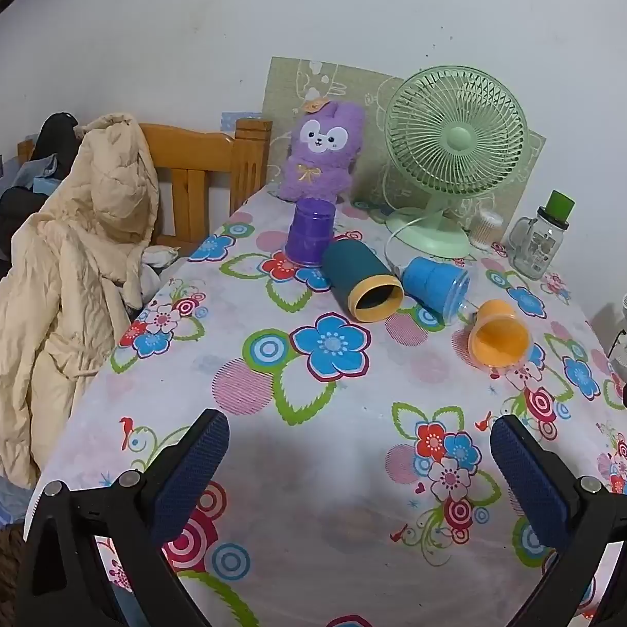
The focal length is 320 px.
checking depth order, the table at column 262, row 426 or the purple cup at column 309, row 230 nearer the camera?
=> the table
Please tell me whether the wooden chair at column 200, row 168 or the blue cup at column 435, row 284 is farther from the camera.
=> the wooden chair
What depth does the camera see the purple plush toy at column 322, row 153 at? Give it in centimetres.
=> 51.4 centimetres
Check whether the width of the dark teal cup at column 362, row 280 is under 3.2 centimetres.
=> no
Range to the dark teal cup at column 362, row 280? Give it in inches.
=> 13.4 inches
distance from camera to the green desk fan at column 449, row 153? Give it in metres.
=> 0.393 metres
